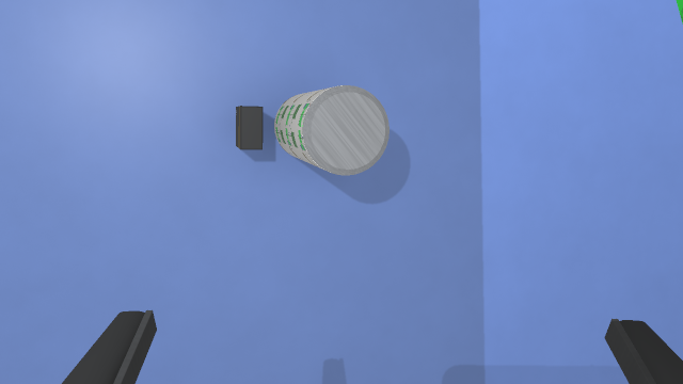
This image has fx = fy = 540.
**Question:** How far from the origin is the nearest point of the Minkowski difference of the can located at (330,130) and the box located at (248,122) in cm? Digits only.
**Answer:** 1.4

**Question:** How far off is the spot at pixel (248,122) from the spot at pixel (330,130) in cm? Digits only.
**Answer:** 9.1

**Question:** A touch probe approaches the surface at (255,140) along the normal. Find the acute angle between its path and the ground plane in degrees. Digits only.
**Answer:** 90

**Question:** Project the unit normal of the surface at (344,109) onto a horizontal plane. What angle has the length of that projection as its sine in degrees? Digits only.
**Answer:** 0

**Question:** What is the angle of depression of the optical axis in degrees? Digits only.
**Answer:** 73

